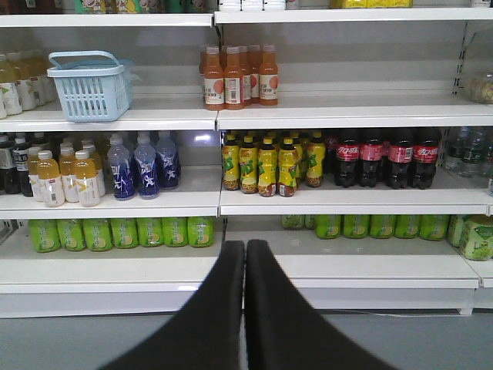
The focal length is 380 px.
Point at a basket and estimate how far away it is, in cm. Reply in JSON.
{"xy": [93, 88], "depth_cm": 108.2}
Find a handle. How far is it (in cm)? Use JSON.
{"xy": [89, 53], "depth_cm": 104.7}
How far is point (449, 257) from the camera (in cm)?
140.9
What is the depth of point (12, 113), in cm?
121.5
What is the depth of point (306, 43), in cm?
141.3
